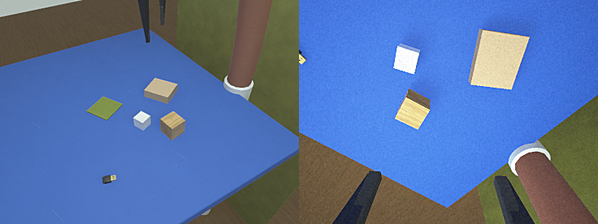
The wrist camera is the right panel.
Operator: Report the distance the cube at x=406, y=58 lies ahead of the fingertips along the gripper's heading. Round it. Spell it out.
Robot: Twenty-two centimetres
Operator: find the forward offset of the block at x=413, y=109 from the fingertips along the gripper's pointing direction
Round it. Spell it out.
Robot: Twenty centimetres
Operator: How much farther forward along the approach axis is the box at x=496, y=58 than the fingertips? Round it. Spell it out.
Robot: Twenty-three centimetres
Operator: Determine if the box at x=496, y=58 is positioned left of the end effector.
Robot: No
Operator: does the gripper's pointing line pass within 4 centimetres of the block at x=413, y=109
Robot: No
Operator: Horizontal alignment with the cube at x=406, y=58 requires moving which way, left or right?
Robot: Left
